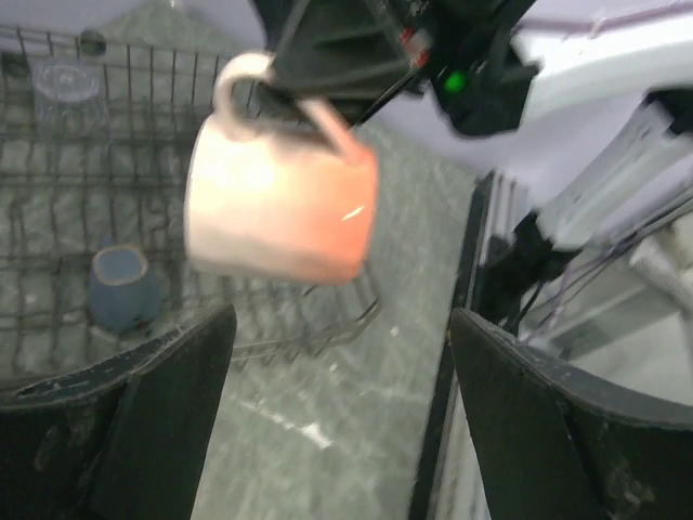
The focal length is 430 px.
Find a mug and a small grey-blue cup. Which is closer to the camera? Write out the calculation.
Mug: at (279, 199), depth ≈ 20.5 cm
Small grey-blue cup: at (123, 286), depth ≈ 38.4 cm
Comparison: 20.5 < 38.4
Answer: mug
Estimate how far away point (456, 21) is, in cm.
29.2
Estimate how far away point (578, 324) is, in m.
0.789
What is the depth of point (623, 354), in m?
0.788
